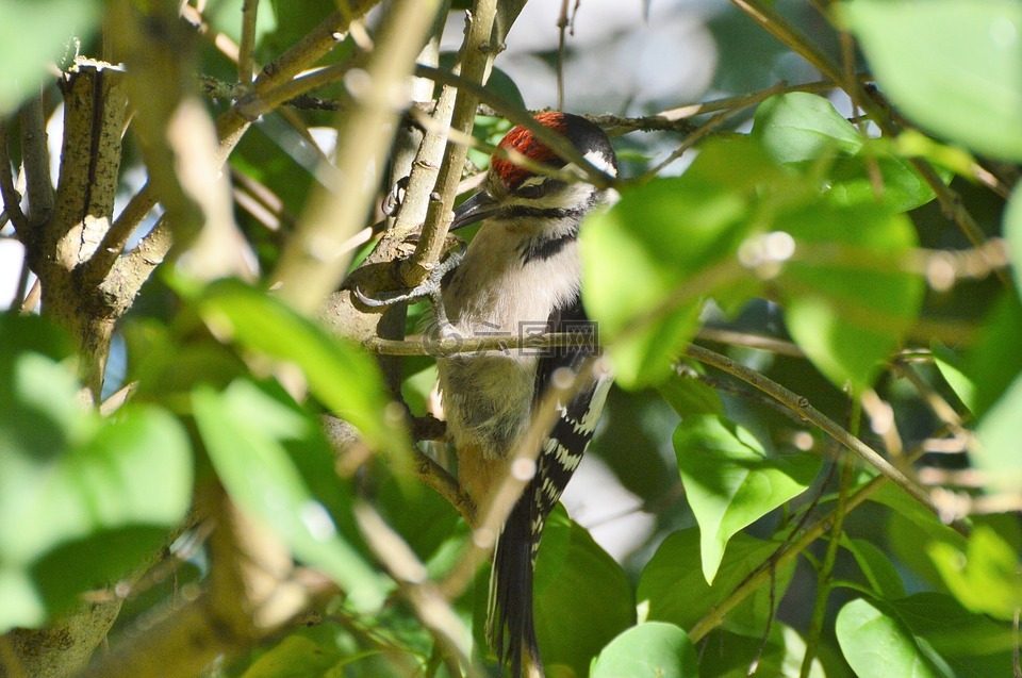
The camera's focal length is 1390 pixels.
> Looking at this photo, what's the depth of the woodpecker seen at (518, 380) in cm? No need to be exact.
50
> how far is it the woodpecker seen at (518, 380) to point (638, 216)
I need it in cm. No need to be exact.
26
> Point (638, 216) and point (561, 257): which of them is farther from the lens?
point (561, 257)
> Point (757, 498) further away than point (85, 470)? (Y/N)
Y
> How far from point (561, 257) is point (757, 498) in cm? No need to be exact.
15
